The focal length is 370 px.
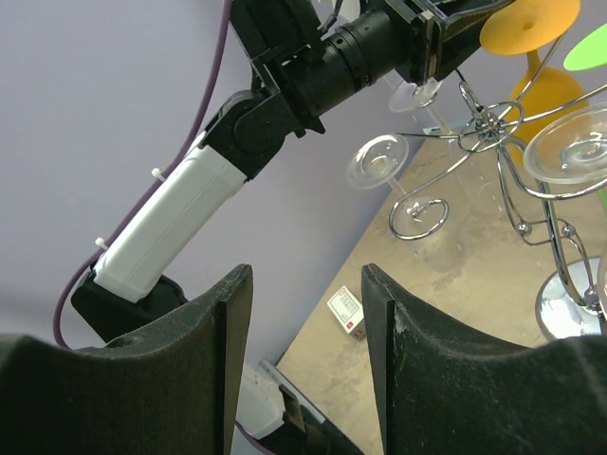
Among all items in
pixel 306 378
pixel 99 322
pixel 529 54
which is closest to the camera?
pixel 529 54

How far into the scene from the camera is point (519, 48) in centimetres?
31.6

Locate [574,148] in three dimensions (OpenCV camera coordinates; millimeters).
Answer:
(163, -52, 227)

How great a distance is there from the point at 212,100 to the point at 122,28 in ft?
0.645

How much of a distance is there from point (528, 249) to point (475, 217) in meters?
0.135

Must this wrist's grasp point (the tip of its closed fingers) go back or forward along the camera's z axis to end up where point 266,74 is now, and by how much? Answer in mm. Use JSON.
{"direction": "forward", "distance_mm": 163}

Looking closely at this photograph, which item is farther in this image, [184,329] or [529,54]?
[529,54]

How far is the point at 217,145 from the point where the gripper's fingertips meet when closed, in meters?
0.214

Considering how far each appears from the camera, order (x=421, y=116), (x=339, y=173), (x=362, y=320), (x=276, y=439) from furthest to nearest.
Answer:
(x=421, y=116)
(x=339, y=173)
(x=362, y=320)
(x=276, y=439)

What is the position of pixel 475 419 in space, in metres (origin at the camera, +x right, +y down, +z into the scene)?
(0.025, 0.028, 0.055)

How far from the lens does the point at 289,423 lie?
0.517 m

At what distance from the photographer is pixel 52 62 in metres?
0.630

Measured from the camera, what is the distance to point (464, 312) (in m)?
0.595

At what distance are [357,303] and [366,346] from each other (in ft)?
0.269

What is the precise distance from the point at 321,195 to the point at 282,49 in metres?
0.593

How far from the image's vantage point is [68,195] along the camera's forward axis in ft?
2.168

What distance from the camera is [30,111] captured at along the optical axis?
625mm

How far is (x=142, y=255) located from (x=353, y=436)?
450 mm

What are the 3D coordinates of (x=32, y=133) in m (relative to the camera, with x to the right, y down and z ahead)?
(-0.474, -0.170, 0.629)

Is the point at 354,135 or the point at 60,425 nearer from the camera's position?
the point at 60,425

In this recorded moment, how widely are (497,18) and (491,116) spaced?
10.2 cm

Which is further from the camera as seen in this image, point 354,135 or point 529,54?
point 354,135

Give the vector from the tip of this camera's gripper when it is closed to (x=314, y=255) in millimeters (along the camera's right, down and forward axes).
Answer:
(12, 40, 753)

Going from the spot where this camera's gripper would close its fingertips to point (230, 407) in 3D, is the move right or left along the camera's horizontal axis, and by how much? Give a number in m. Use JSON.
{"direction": "left", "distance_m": 0.022}

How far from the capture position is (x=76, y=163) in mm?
661

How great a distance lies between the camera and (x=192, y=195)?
1.131 ft

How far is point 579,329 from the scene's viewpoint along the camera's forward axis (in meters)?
0.451
